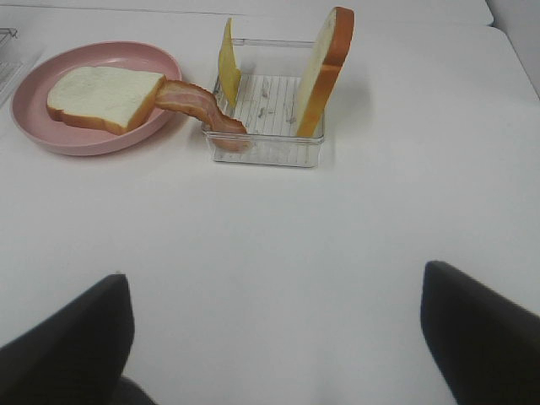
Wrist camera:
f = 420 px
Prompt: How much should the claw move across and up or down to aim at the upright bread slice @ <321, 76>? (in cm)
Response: 5.8 cm to the right, 2.5 cm up

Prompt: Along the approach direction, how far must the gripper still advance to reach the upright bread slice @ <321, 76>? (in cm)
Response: about 32.8 cm

